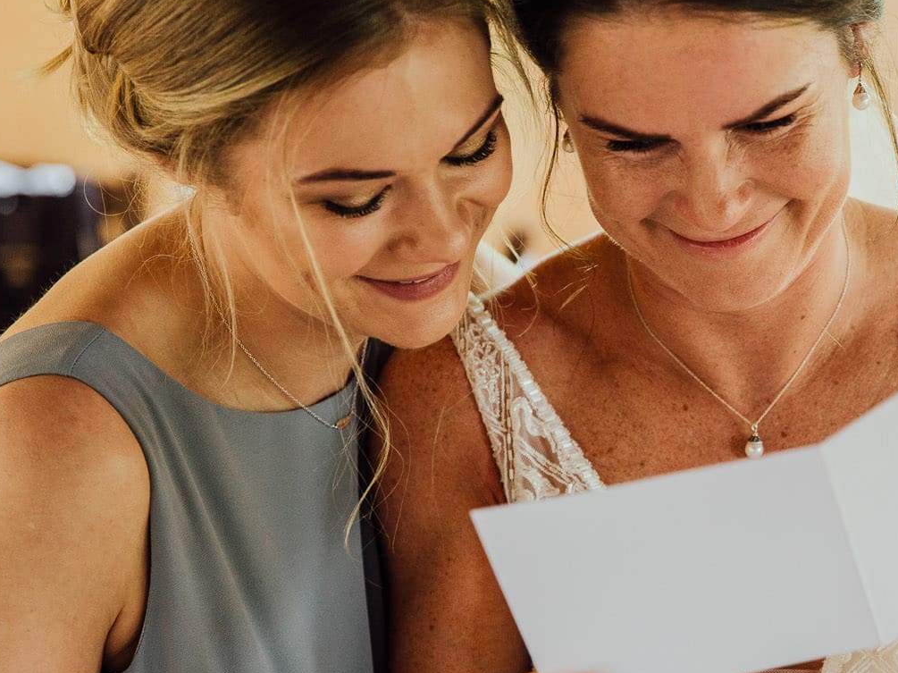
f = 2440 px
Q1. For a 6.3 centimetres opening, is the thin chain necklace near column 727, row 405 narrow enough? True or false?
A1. false

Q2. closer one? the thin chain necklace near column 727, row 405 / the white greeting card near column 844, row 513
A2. the white greeting card

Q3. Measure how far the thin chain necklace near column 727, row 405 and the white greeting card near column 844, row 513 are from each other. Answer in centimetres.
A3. 33 centimetres

